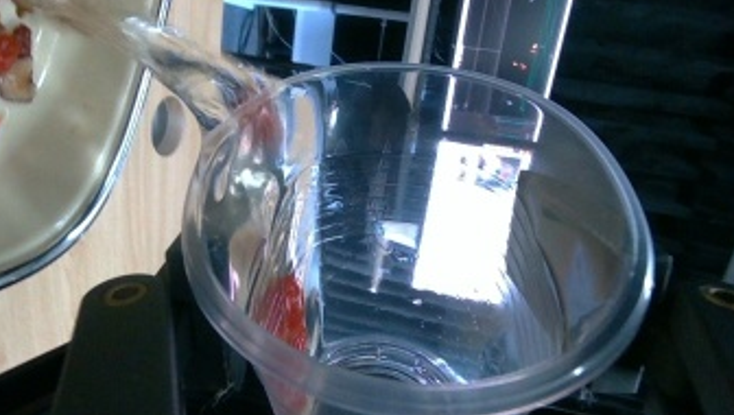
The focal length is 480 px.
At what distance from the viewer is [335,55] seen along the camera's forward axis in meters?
1.913

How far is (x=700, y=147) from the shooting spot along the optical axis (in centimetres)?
188.1

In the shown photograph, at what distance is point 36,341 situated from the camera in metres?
0.283

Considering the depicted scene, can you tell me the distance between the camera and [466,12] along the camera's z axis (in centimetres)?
161.6

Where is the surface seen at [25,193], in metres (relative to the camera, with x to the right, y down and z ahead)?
(-0.086, -0.004, 0.115)

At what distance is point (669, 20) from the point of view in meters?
1.757

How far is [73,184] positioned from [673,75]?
215.0 cm

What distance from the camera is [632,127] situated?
1.898m

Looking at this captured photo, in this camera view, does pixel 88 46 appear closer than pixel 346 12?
Yes

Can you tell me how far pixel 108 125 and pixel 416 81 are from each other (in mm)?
85

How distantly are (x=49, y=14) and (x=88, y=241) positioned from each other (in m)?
0.229

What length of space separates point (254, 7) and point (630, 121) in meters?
1.560

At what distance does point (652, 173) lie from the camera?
1941 millimetres

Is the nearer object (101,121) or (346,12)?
(101,121)

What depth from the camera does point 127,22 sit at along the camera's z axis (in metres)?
0.128

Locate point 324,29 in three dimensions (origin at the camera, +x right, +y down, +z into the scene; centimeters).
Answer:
(-15.6, -64.7, 168.9)

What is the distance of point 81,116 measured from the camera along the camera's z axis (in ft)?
0.415

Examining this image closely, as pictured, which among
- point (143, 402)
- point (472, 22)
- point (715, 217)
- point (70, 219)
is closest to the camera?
point (143, 402)

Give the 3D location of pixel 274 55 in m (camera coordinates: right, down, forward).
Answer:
(-0.408, -0.665, 2.032)

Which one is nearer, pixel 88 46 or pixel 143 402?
pixel 143 402

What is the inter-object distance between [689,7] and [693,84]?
0.278m

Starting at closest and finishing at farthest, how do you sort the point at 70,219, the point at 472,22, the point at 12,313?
the point at 70,219 → the point at 12,313 → the point at 472,22

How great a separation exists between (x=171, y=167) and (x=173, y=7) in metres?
0.128
